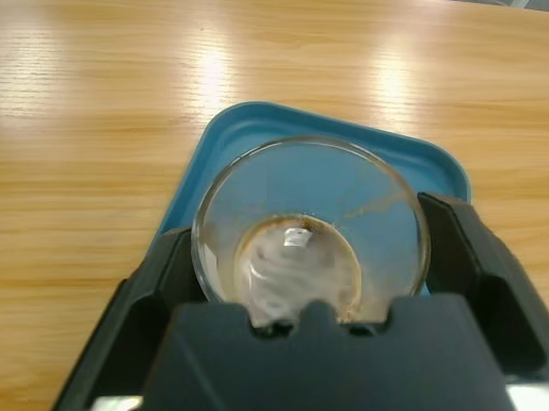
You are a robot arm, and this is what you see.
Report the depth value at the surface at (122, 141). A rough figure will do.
21 centimetres
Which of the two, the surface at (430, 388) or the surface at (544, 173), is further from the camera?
The surface at (544, 173)
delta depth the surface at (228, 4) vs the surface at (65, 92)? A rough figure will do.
5 centimetres
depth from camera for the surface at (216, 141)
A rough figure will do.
21 centimetres
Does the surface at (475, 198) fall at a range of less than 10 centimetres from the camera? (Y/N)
N
